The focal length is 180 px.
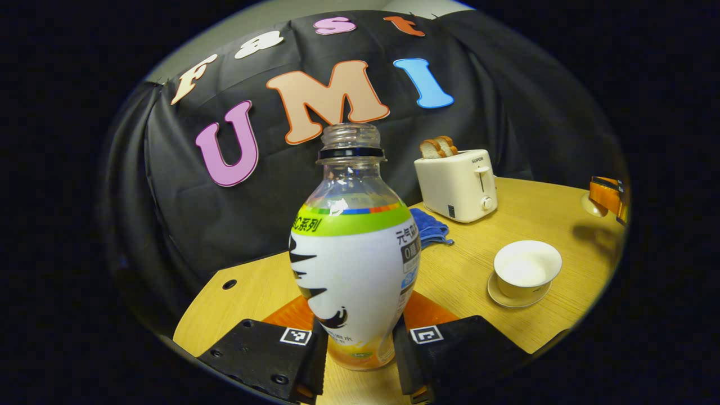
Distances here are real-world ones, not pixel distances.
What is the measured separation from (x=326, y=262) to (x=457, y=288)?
0.202 metres

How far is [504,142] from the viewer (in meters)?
0.536

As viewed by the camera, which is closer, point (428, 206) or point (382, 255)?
point (382, 255)

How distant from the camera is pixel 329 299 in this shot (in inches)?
2.77

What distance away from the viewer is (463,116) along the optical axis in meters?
0.567

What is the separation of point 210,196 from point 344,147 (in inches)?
25.32

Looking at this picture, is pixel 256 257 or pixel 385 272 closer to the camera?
pixel 385 272

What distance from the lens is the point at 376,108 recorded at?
52.9 cm

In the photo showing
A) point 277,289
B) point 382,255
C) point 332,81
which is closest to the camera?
point 382,255

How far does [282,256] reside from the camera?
46.7 centimetres

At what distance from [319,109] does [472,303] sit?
2.082ft

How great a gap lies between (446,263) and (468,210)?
0.485 ft

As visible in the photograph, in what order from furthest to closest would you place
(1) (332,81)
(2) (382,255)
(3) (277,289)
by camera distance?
(1) (332,81) > (3) (277,289) > (2) (382,255)

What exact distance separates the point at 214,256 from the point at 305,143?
57.3 centimetres

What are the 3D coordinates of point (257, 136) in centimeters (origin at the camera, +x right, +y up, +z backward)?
(-33.1, 25.2, -46.1)

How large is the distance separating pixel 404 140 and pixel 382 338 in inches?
25.19

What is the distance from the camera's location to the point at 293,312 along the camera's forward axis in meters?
0.089

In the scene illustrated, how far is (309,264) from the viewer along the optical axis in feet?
0.231

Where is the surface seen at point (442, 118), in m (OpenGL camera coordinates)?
(0.313, 0.393, -0.580)

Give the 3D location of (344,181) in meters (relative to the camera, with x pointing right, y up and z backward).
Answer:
(-0.008, 0.013, -0.081)

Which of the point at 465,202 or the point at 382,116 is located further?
the point at 382,116

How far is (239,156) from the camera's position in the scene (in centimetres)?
46.4

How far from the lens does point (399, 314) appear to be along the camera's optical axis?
3.34 inches
